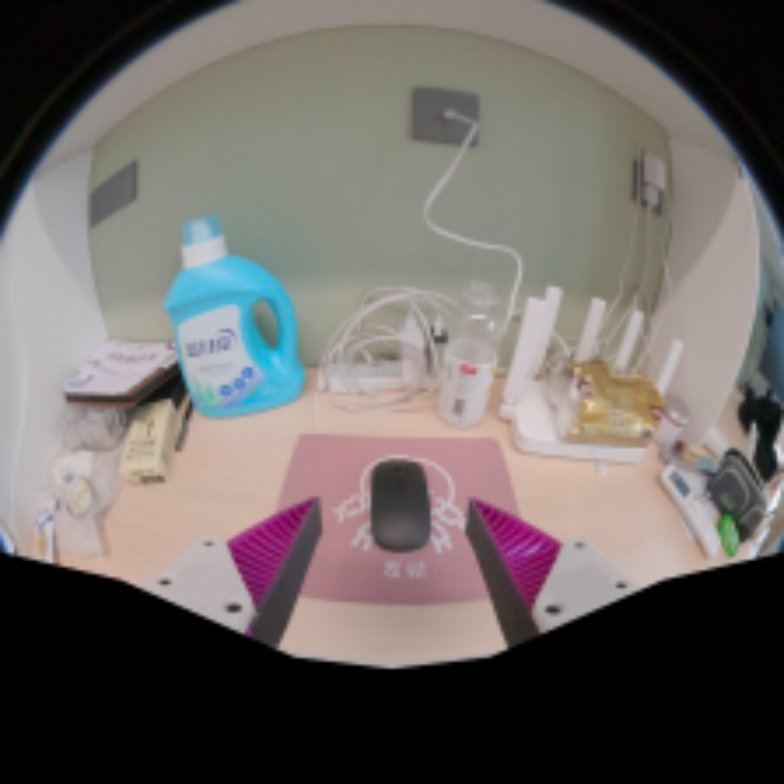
I need to know which is nearer the camera, the dark grey computer mouse @ [397, 488] or the blue detergent bottle @ [225, 365].
Options: the dark grey computer mouse | the blue detergent bottle
the dark grey computer mouse
I'm about to grab the dark grey computer mouse @ [397, 488]. How wide is it?
Options: 2 cm | 5 cm
5 cm
